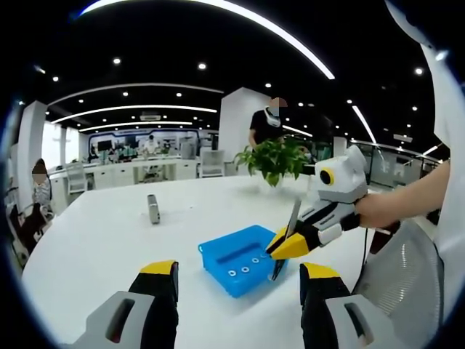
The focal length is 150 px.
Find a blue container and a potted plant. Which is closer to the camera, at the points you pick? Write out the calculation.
Blue container: pixel (236, 259), depth ≈ 30.9 cm
Potted plant: pixel (275, 158), depth ≈ 69.6 cm
Comparison: 30.9 < 69.6
Closer: blue container
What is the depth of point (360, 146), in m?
3.97
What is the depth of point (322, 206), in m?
0.21
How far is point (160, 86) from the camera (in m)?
2.89
